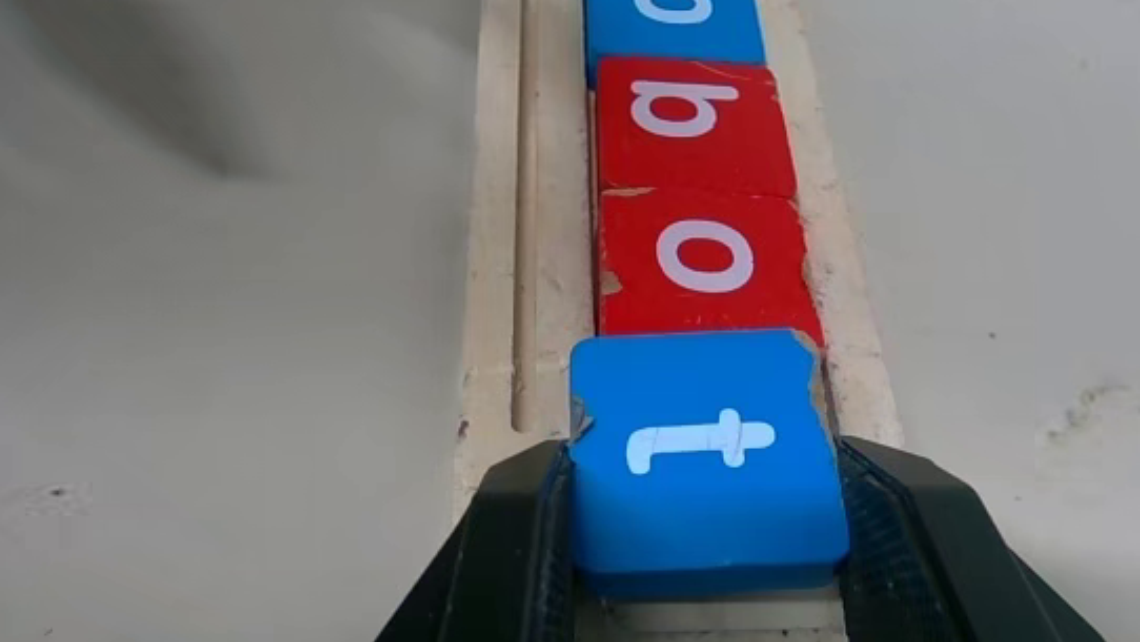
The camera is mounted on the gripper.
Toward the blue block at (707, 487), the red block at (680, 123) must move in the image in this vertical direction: down.
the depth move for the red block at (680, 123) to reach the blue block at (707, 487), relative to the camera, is closer
